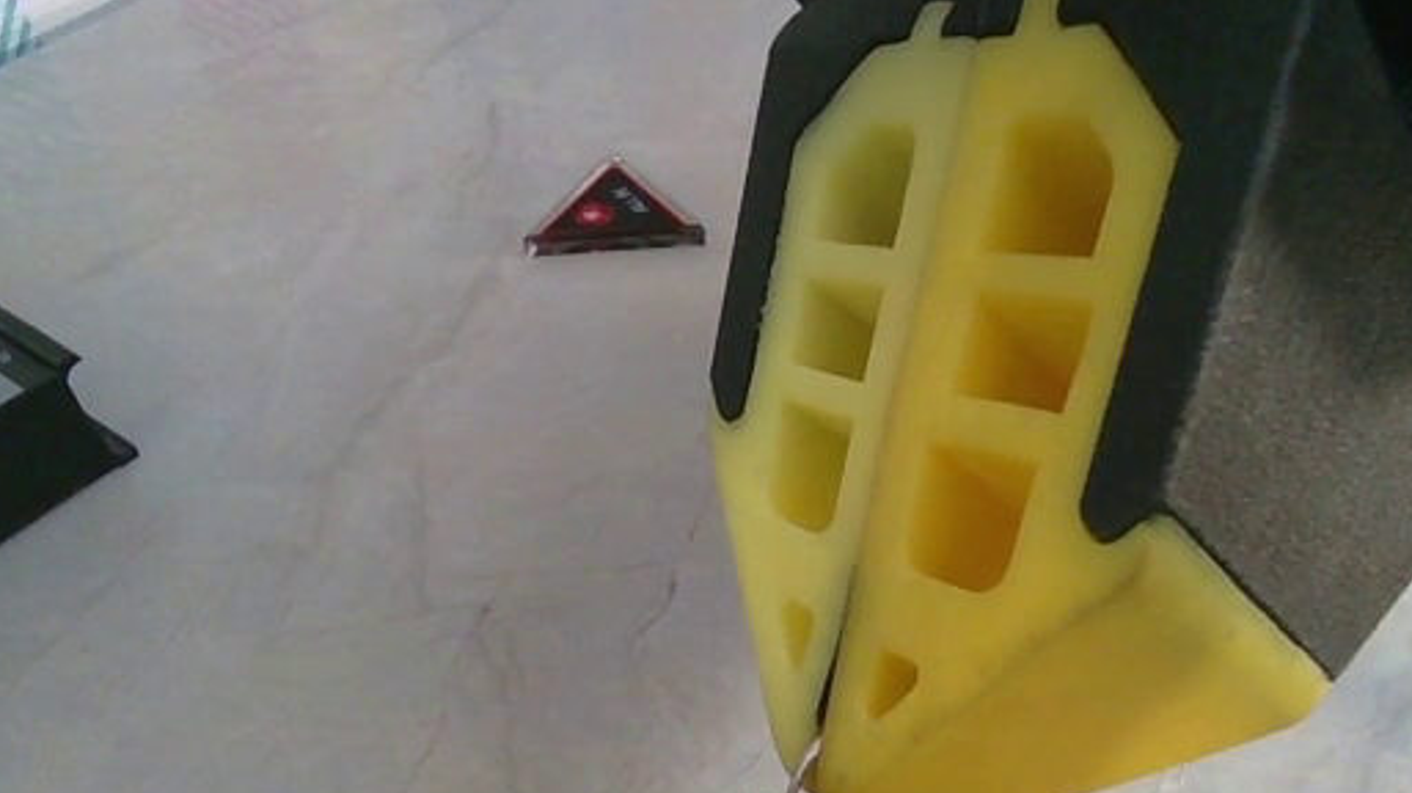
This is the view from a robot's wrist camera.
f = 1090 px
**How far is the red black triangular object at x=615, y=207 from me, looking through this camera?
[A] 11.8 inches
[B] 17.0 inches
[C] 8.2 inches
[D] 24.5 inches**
[B]

